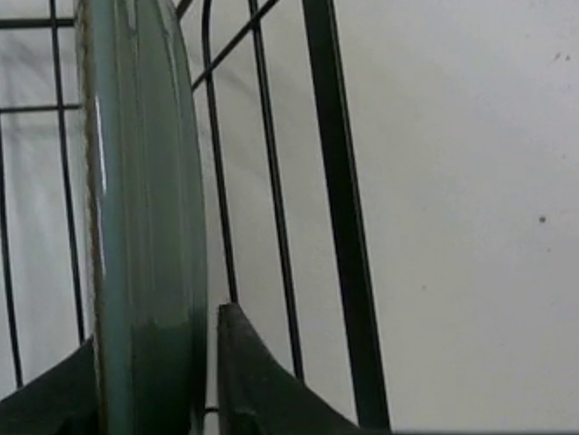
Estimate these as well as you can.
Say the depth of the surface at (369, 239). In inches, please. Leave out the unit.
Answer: 14
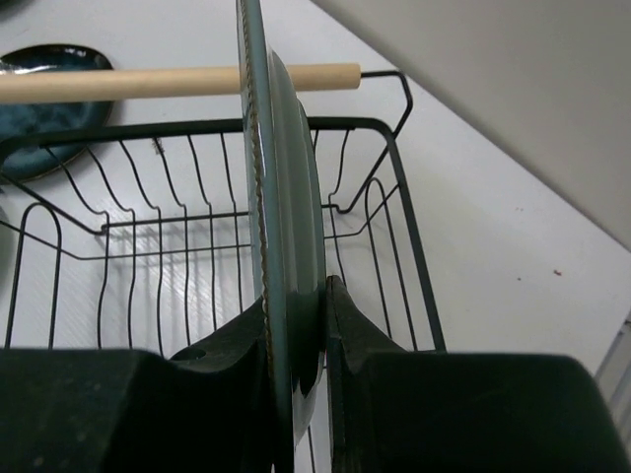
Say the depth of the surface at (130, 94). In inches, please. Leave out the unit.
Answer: 10
